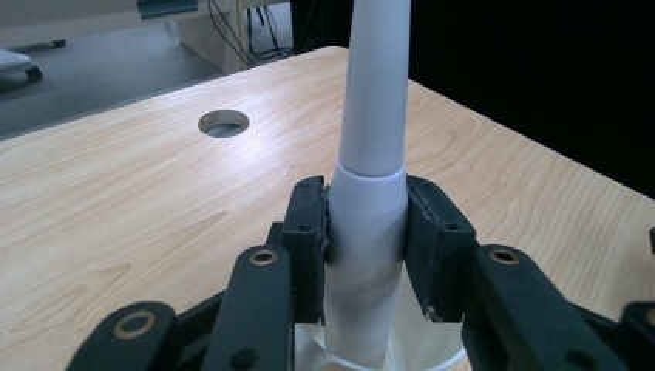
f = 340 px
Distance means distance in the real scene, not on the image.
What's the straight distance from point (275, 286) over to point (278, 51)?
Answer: Looks like 185.2 centimeters.
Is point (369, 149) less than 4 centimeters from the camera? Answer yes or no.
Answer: No.
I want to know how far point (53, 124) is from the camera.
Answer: The camera is 122.4 centimeters from point (53, 124).
